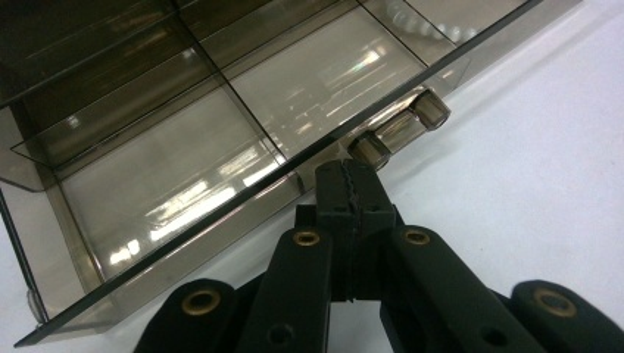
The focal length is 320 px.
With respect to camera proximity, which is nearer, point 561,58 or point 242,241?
point 242,241

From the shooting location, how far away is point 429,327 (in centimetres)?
5.3

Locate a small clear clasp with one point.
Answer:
(402, 127)

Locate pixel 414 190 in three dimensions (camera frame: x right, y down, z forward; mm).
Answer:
(36, 5, 111)

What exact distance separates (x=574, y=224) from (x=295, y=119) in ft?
0.333

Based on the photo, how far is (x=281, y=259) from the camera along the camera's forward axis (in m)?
0.063

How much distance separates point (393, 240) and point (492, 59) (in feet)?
0.315

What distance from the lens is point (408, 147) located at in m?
0.117

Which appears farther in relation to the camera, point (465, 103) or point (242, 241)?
point (465, 103)

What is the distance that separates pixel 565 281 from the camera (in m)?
0.097

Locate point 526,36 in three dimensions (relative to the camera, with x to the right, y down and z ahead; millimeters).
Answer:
(87, -56, 127)

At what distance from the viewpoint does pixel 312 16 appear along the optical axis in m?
0.143

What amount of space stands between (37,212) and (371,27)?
5.65 inches

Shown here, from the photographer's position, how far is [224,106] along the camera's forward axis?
129 millimetres

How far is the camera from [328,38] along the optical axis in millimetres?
138

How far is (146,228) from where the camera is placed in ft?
0.367

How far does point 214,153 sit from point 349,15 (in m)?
0.086
